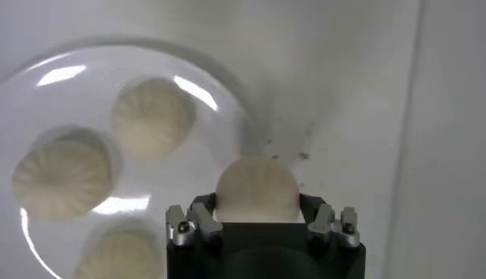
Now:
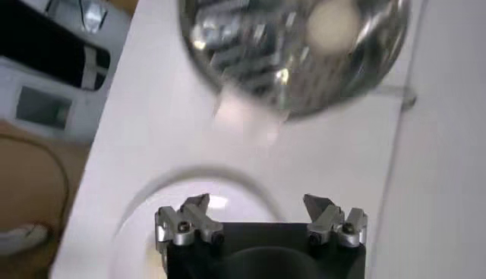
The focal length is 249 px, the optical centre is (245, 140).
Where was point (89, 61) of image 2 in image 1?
out of view
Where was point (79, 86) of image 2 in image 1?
out of view
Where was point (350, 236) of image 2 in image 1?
on the gripper
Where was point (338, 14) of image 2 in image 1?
out of view
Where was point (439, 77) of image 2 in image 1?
out of view
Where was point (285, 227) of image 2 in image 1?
on the gripper
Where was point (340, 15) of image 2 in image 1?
out of view
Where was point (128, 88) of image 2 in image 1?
out of view
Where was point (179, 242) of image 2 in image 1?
on the gripper
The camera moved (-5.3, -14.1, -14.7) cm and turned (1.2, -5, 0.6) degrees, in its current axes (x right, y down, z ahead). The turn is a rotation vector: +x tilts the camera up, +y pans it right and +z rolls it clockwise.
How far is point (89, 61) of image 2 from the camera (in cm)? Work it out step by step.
In image 1: out of view, so can't triangulate
Depth by eye ≈ 90.3 cm
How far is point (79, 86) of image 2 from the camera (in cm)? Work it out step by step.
In image 1: out of view, so can't triangulate
Depth by eye ≈ 89.8 cm
